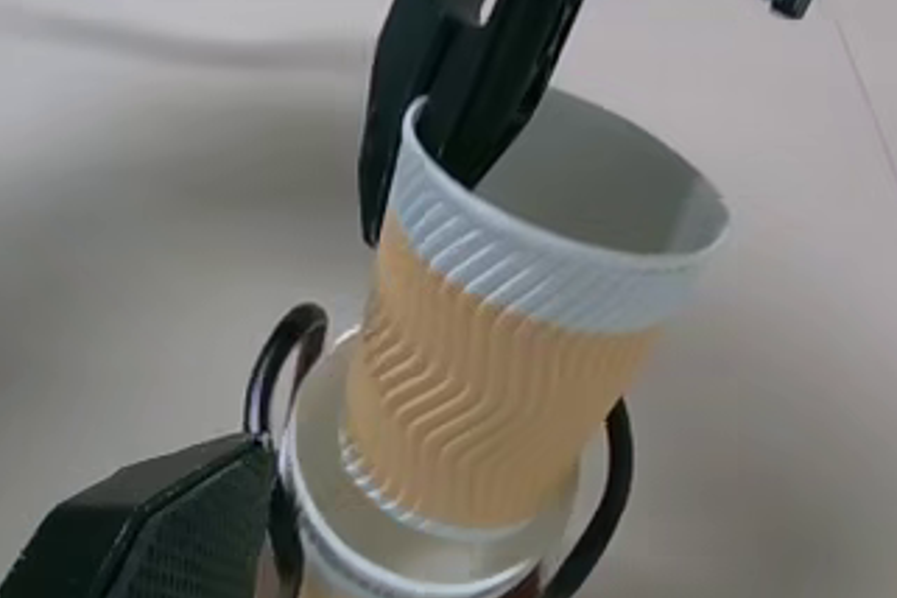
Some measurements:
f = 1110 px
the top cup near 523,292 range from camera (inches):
7.8
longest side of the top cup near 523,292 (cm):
9.8
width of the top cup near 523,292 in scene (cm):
5.6
